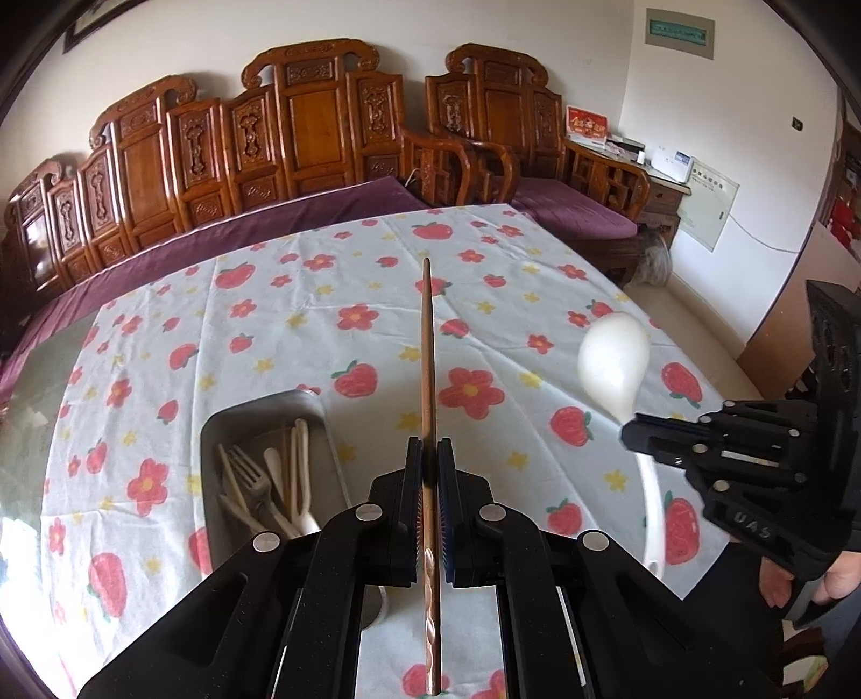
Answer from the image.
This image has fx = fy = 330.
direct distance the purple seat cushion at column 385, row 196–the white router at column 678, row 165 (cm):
151
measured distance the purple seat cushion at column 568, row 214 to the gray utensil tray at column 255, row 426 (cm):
108
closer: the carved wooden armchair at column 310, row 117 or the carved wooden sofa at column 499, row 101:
carved wooden armchair
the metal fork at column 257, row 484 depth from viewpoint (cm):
26
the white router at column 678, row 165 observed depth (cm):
111
